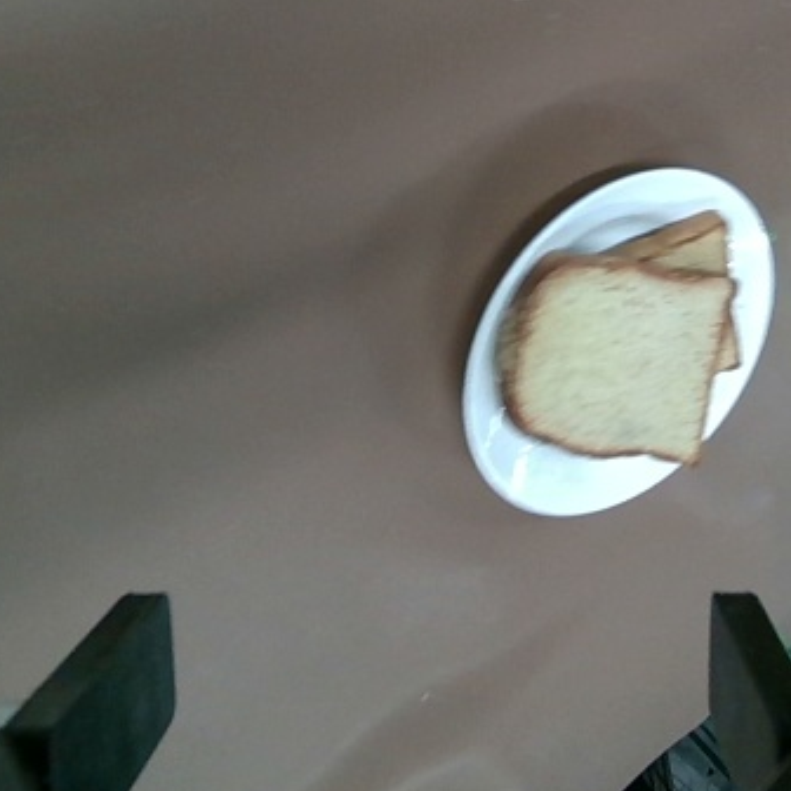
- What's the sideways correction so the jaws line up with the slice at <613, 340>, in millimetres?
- Right 69 mm.
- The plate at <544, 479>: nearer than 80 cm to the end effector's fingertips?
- Yes.
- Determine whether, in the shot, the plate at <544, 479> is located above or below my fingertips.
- Above.
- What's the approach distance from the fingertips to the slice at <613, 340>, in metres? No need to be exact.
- 0.33 m.
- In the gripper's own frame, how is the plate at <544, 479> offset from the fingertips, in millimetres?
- Right 35 mm; down 98 mm; forward 377 mm.
